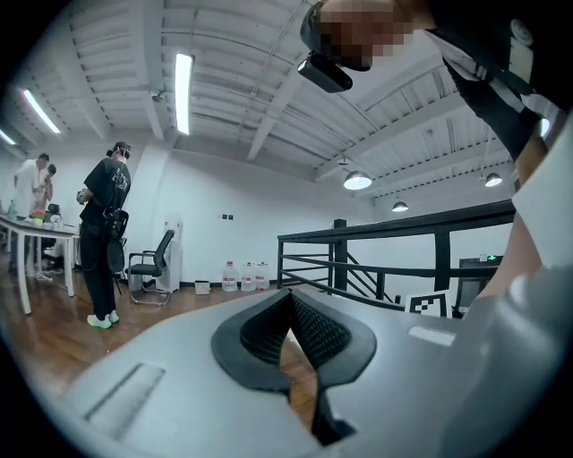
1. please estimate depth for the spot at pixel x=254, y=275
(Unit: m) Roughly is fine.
Roughly 2.31 metres.
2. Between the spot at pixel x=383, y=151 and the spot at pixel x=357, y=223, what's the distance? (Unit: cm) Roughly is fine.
Best guess: 244 centimetres.
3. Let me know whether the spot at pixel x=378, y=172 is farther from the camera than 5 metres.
No.
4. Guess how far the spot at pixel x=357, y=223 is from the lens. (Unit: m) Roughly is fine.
4.30 metres from the camera.
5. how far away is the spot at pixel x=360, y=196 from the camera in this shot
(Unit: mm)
I'd say 4570 millimetres.
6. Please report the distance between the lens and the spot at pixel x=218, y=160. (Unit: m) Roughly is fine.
Depth: 2.38 metres.
